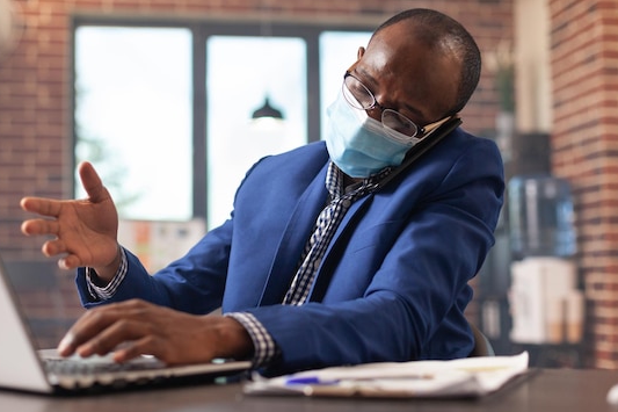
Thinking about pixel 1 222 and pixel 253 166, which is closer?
pixel 253 166

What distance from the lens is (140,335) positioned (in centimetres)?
96

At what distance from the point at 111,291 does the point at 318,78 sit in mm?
6222

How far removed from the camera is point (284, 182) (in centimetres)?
166

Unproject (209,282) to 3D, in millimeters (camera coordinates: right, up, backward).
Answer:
(-174, -133, -1721)

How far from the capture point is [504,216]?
6.43 metres

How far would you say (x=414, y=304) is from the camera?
4.20 feet

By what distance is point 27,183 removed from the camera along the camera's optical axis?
7.26 metres

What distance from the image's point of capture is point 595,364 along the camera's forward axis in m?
5.83

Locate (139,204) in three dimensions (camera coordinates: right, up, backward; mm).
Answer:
(-1264, 9, -7362)

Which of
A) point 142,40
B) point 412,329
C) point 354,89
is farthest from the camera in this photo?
point 142,40

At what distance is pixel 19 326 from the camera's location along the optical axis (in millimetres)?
838

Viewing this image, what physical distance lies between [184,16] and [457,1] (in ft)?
6.93

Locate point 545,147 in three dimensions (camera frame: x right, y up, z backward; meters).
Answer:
(1.54, 0.38, -6.43)

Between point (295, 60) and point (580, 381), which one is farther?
point (295, 60)

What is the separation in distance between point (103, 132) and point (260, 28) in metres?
1.44

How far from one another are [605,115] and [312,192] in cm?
444

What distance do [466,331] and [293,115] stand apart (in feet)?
20.0

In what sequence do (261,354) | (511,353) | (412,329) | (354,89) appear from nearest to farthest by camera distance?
(261,354)
(412,329)
(354,89)
(511,353)

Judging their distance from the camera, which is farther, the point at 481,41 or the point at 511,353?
the point at 481,41

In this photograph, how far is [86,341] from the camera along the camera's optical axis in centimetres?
95

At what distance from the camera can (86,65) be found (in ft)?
24.3

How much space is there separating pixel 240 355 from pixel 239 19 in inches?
263
